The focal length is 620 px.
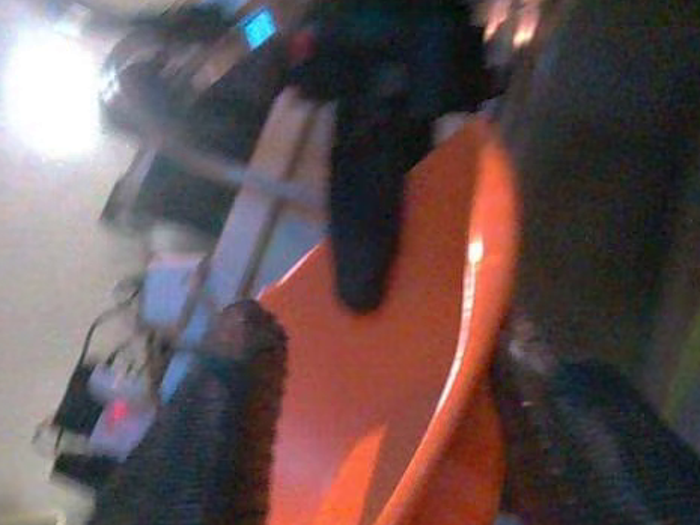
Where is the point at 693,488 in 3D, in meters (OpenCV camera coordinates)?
(0.034, 0.023, 0.060)

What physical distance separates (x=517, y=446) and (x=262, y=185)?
0.582m

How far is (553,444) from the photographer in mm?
69

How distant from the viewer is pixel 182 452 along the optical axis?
0.063 meters

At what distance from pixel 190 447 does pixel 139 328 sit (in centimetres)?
56.1

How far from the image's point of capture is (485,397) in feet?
0.277

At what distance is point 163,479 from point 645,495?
1.91 inches

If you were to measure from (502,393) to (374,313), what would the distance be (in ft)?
0.462

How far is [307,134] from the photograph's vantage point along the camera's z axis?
2.165 ft

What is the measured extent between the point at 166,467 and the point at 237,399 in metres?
0.012

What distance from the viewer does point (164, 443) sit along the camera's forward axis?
65 mm

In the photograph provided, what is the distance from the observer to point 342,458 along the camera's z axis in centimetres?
22.2

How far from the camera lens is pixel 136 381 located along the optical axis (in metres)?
0.578

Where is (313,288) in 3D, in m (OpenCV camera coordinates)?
(-0.015, 0.011, 0.243)

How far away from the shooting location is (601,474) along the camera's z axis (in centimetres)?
6.3

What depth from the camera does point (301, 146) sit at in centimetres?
65.3

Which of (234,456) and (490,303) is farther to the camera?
(490,303)

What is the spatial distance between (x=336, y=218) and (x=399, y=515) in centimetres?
13.9

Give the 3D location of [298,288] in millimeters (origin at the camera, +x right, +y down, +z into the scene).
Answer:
(-21, 11, 249)
